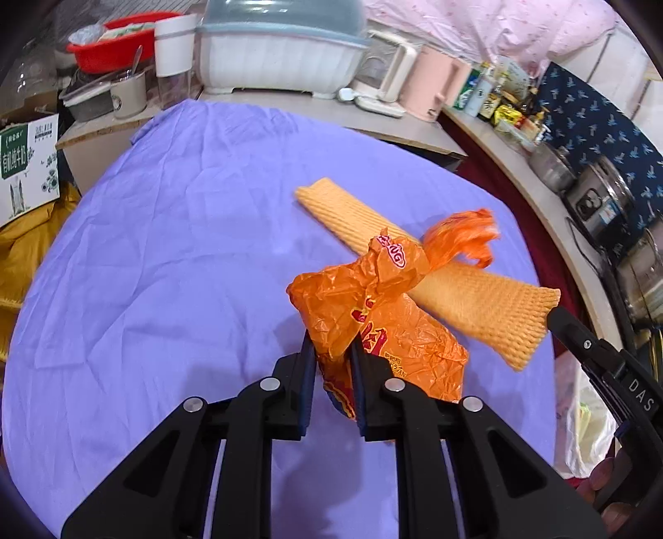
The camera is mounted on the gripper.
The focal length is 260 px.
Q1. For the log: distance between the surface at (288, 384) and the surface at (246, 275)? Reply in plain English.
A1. ~14.0 centimeters

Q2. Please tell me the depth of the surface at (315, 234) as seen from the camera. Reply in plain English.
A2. The depth is 24.8 centimeters.

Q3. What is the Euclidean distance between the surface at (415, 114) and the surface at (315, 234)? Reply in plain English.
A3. Close to 63.7 centimeters.

